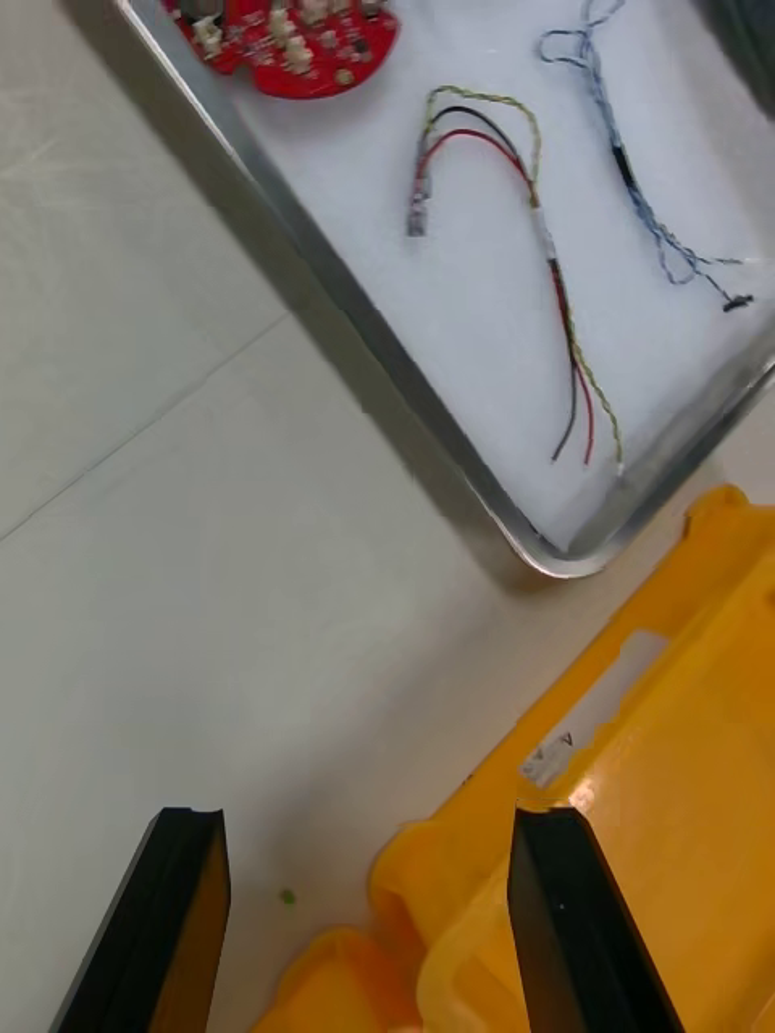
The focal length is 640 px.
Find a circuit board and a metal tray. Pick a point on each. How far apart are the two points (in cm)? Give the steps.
Circuit board: pixel (281, 49), depth ≈ 23.9 cm
Metal tray: pixel (693, 436), depth ≈ 32.4 cm
Difference across the image ≈ 24.1 cm
Depth difference = 32.4 - 23.9 = 8.5 cm
Straight-line distance = sqrt(difference across the image^2 + depth difference^2) = sqrt(24.1^2 + 8.5^2) = 25.6 cm
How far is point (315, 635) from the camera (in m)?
0.27
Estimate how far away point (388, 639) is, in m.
0.28
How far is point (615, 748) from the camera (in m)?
0.26
